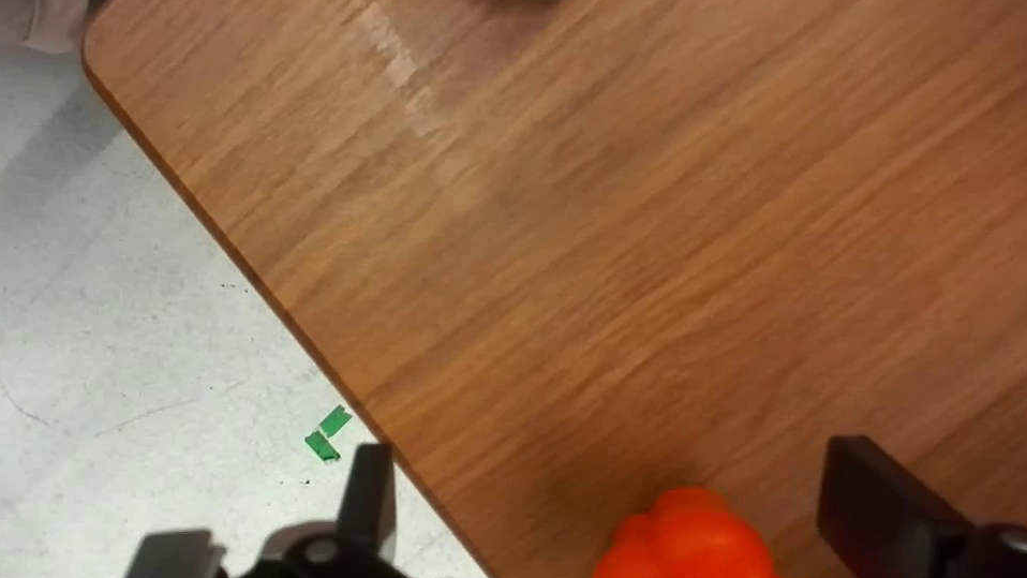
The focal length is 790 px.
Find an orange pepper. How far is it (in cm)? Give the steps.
Position in the image: (689, 572)
Endpoints: (596, 564), (775, 564)
Span in the image = 775 − 596 = 179 px
Real span ≈ 4.4 cm
Depth = focal length × real span / span in the image = 790 × 4.4 / 179 = 19.4 cm
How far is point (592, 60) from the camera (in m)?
0.223
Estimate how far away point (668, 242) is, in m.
0.228
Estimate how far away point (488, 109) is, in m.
0.230
